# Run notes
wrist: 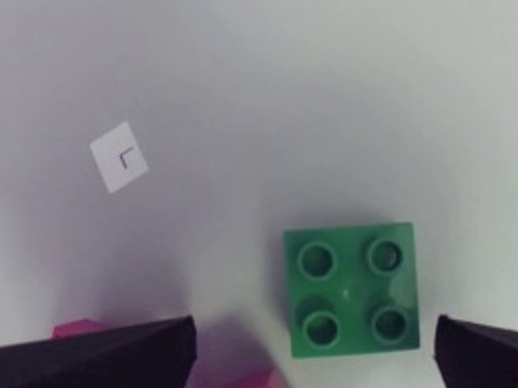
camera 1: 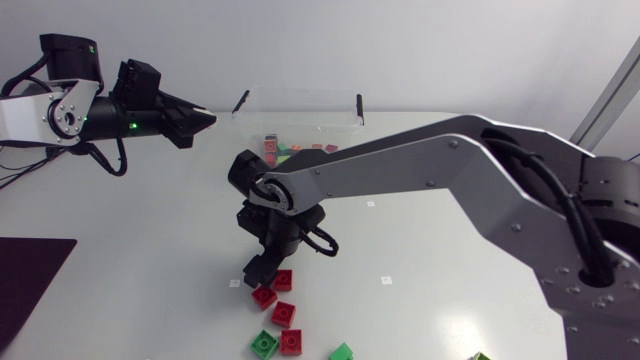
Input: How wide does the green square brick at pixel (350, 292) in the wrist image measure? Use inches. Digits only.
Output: 1.2
